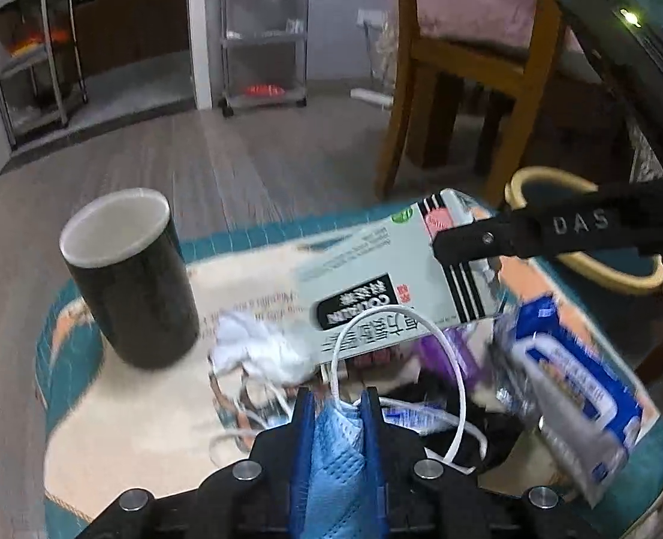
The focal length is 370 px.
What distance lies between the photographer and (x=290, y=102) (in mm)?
1433

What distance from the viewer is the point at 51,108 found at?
1.468 meters

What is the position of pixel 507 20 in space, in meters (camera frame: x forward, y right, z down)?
(0.429, 0.265, -0.398)

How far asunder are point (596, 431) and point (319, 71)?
5.703 ft

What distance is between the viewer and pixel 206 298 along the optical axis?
0.316 meters

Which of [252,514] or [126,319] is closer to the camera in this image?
[252,514]

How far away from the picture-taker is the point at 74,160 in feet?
3.720

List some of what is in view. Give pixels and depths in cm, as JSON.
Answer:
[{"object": "black cup", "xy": [129, 279], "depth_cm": 19.9}, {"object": "rug", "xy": [114, 448], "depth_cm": 20.3}]

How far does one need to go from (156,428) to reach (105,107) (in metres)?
2.161

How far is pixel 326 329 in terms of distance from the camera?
240mm

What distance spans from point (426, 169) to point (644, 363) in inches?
30.66

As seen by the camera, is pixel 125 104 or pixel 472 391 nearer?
pixel 472 391

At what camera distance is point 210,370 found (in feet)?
0.857

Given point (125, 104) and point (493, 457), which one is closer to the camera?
point (493, 457)

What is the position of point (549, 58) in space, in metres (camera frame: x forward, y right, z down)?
(0.401, 0.307, -0.316)

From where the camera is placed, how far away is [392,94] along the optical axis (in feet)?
5.049

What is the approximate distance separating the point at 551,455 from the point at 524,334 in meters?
0.103

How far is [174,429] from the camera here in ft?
0.725
